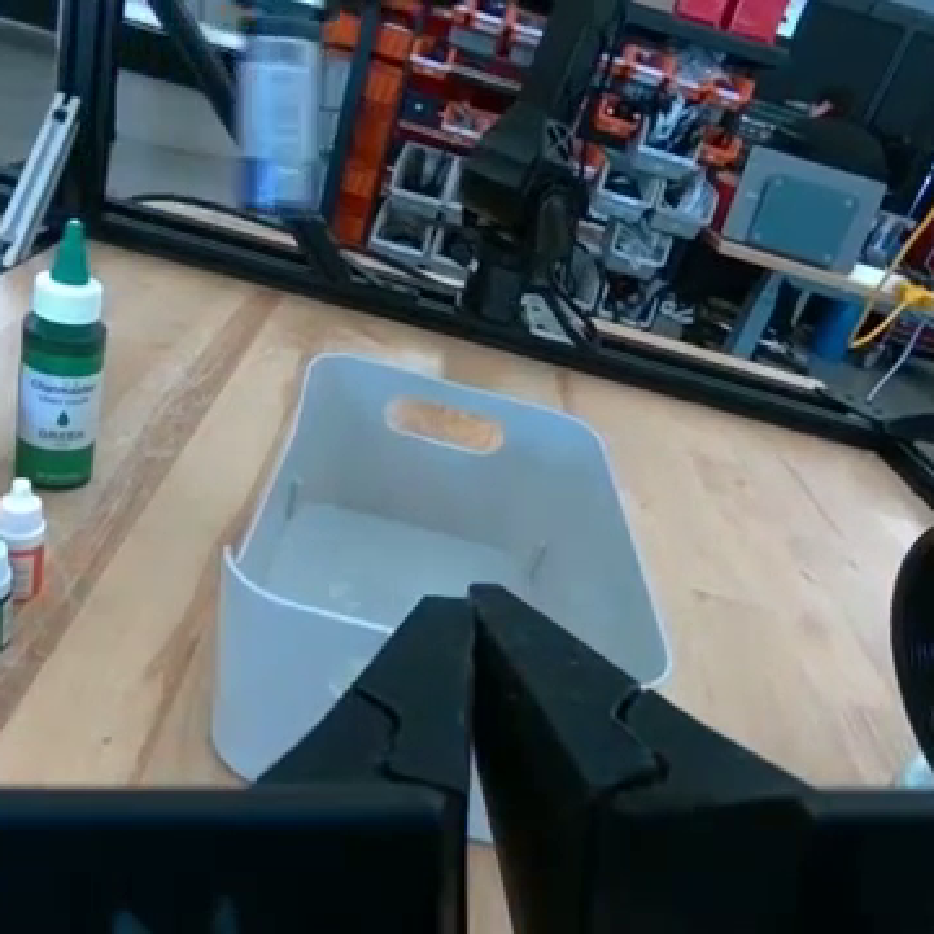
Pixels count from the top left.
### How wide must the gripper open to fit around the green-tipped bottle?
3.3 cm

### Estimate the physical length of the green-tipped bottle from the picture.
12.0 cm

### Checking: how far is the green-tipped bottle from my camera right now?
36.2 cm

